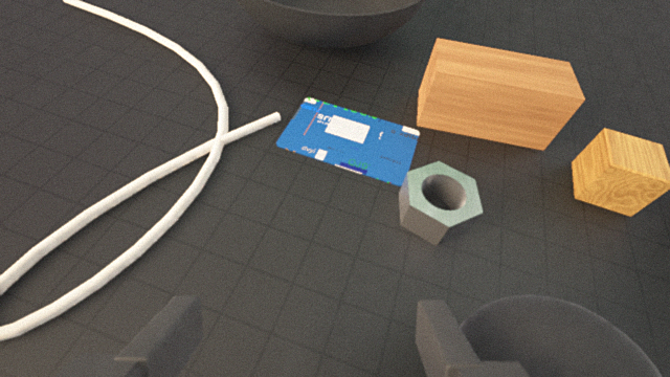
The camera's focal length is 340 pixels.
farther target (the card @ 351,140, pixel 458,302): the card @ 351,140
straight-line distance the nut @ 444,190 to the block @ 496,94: 7.2 cm
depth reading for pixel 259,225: 18.6 cm
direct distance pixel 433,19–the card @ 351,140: 20.4 cm
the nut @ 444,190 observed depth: 20.1 cm
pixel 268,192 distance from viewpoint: 20.0 cm
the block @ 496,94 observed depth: 21.7 cm
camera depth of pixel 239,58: 27.8 cm
